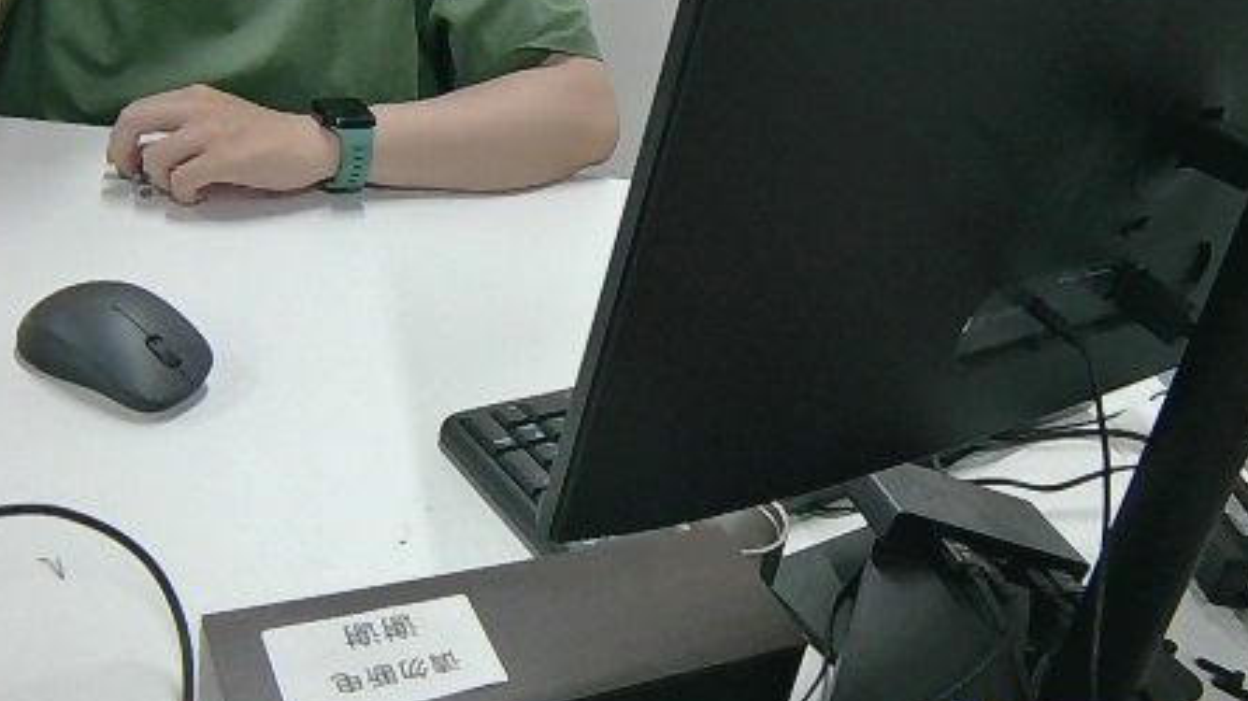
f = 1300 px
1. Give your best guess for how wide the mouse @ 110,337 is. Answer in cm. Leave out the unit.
6.3
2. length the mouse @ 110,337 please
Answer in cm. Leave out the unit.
9.7
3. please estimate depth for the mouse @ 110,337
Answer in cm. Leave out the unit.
68.4
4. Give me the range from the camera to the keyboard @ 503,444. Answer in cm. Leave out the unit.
69.9
